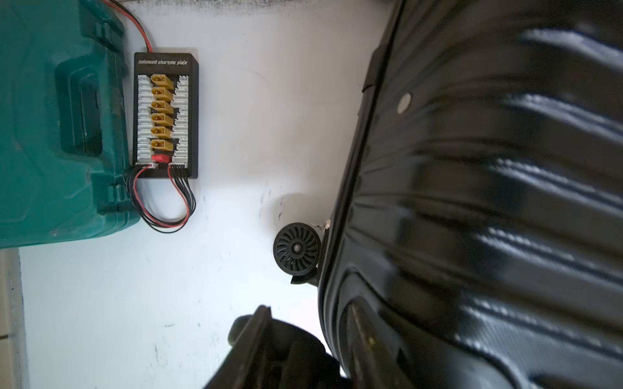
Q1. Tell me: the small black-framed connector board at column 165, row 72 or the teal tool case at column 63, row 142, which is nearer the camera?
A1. the teal tool case

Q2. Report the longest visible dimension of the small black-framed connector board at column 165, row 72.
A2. 13.6 cm

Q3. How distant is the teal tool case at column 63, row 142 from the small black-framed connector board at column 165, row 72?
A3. 12.0 cm

